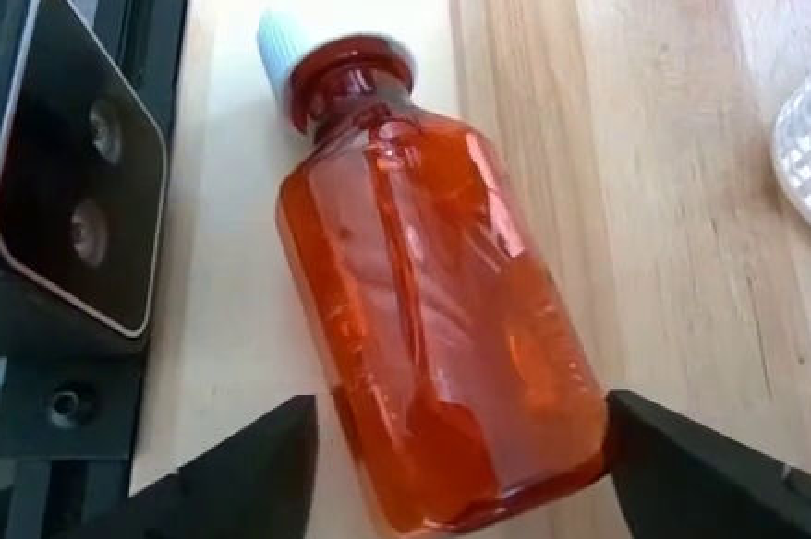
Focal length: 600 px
I'm wondering whether the orange bottle is less wide than 0.07 metres. yes
Please, the length of the orange bottle? Give it in metres. 0.09 metres
Find the distance between the orange bottle and the camera. Give it in metres. 0.10 metres
